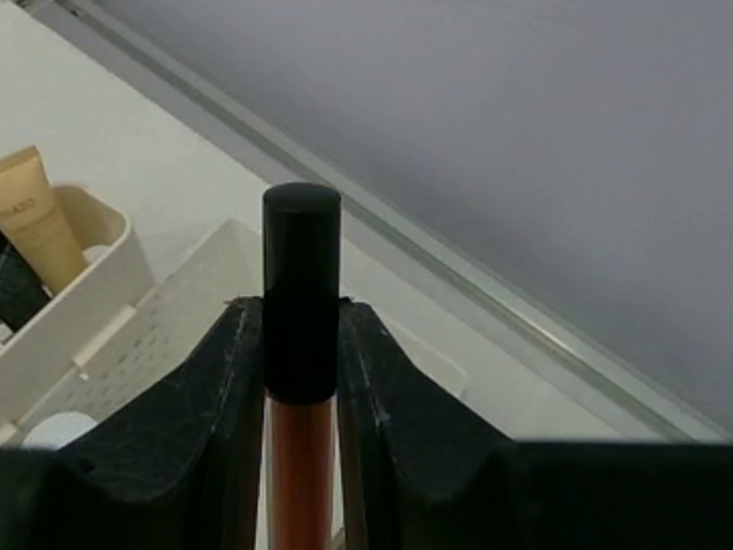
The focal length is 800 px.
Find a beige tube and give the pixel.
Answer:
(25, 208)

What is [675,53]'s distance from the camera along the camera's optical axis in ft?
1.003

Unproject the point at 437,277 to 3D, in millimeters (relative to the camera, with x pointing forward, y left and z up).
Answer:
(451, -39, -1)

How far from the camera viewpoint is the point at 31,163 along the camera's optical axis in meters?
0.263

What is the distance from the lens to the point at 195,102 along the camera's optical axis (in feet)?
1.691

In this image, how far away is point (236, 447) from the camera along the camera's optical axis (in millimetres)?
91

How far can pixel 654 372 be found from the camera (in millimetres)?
442

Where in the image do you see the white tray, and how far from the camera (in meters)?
(128, 256), 0.286 meters

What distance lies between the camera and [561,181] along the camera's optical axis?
39.5cm

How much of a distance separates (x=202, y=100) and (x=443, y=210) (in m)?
0.176

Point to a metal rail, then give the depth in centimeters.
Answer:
(470,283), 45.2 centimeters

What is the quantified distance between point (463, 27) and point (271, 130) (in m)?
0.174

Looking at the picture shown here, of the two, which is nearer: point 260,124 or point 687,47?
point 687,47

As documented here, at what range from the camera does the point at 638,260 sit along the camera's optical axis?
1.305 ft

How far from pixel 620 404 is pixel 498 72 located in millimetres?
177

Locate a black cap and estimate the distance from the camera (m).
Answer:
(303, 256), 0.134 m

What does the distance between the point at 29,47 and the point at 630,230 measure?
1.291ft

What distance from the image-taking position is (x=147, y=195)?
452 mm

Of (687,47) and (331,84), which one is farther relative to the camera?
(331,84)

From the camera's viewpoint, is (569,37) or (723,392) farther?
(723,392)

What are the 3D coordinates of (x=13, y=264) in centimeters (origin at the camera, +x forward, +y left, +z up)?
(28.3, 12.9, 0.3)
